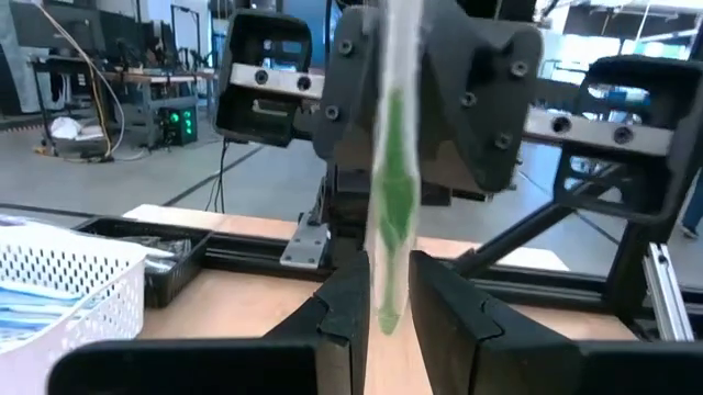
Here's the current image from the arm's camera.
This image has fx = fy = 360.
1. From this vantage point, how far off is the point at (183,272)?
approximately 15.7 in
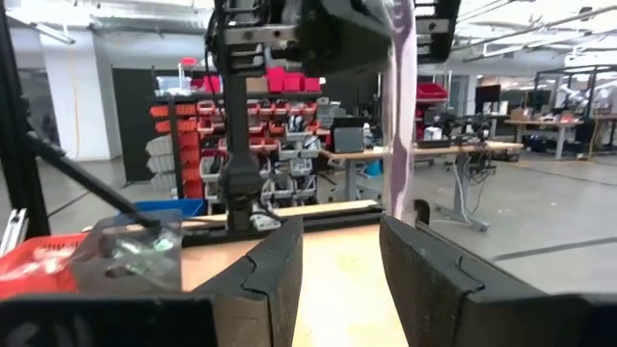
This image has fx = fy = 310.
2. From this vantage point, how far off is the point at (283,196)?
approximately 87.9 in
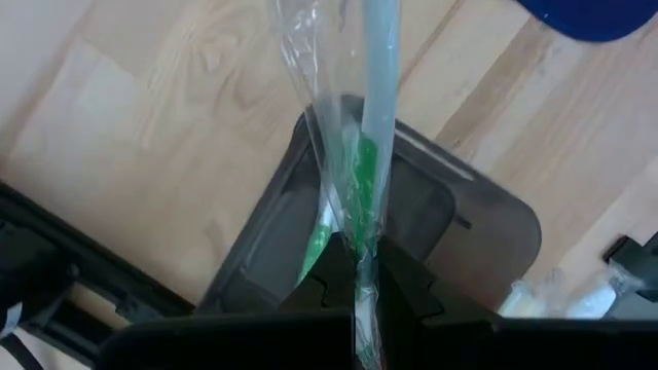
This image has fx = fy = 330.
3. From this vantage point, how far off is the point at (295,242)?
approximately 10.0 in
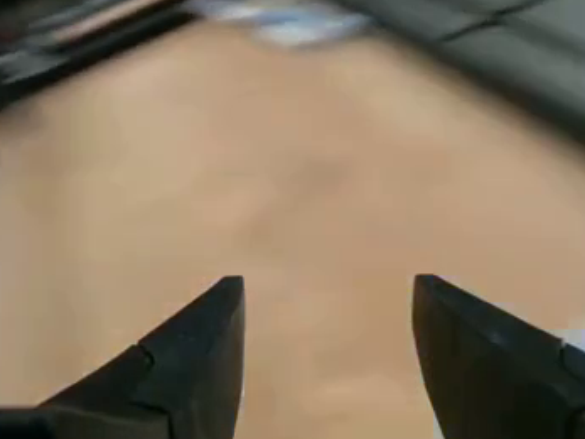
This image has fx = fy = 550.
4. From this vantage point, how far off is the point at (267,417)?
approximately 10.0 in
